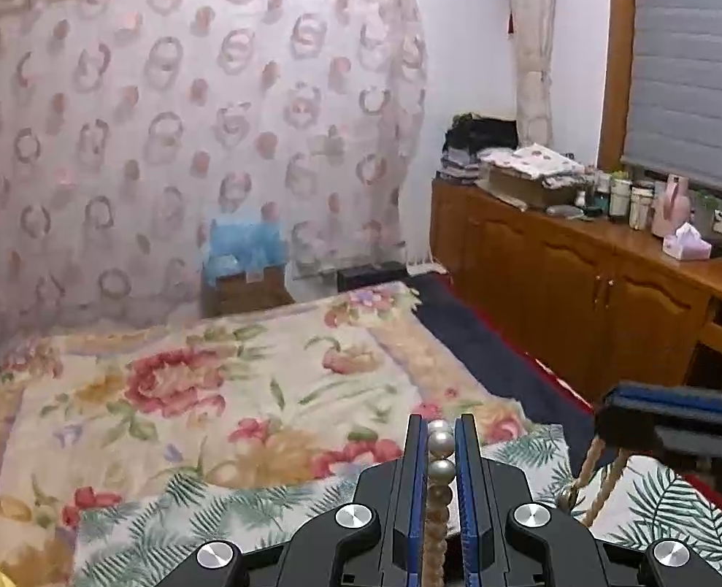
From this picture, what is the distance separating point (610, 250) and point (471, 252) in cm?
80.1

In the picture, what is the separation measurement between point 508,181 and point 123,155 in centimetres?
164.3

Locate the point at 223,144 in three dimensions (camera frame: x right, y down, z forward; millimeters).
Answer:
(-624, -649, 1842)

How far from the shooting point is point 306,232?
2118mm

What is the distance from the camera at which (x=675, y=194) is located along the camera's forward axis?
1.27 meters

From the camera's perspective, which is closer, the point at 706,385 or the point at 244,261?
the point at 706,385

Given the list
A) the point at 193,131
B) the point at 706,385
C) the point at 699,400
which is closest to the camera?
the point at 699,400

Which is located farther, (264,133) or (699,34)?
(264,133)

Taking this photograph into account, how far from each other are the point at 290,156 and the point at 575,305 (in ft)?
4.51

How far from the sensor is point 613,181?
161.7cm

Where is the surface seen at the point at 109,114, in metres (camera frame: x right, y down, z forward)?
(-1.089, -0.744, 1.578)

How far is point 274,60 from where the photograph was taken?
5.816 ft

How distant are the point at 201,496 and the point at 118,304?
57.73 inches

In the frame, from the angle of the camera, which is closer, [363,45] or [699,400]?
[699,400]

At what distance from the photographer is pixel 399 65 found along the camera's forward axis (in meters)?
1.96

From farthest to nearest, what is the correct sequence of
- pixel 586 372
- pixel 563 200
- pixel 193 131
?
pixel 193 131 → pixel 563 200 → pixel 586 372

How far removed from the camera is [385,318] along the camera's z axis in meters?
1.35

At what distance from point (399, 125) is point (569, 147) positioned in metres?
0.82

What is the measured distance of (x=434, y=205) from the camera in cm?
232.0

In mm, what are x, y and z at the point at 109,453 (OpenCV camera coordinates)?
(-550, 321, 808)

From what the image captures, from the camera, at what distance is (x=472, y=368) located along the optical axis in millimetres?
1100

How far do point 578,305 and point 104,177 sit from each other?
6.530ft

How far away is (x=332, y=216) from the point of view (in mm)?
2131
